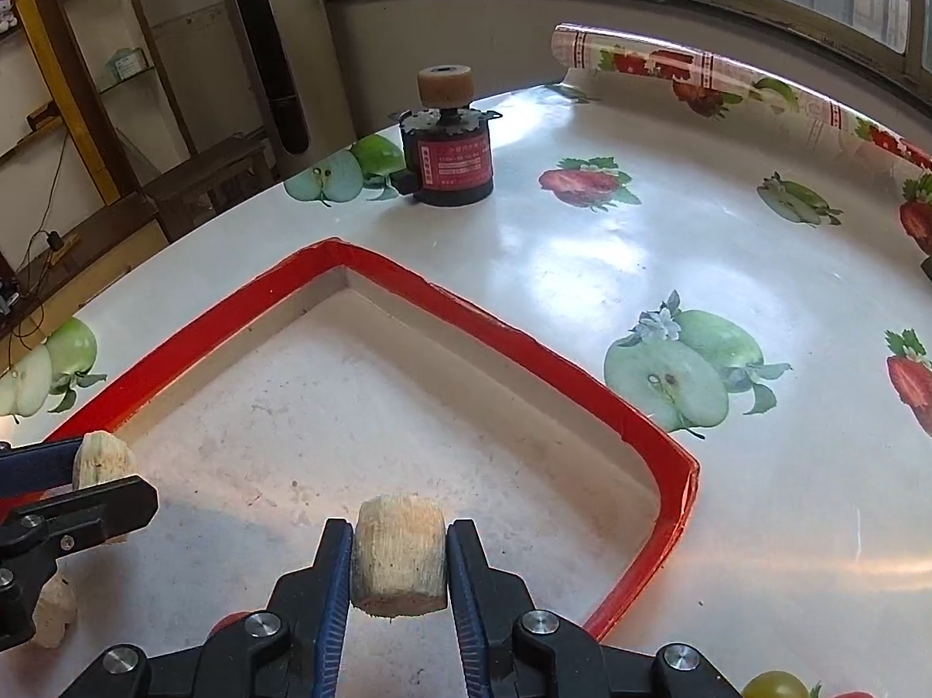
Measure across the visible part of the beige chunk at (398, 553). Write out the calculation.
Actual size ~ 3.1 cm
Opposite edges: (398, 495), (398, 616)
Size in the image = 616 - 495 = 121 px
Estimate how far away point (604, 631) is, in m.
0.11
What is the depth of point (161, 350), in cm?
20.5
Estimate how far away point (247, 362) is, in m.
0.23
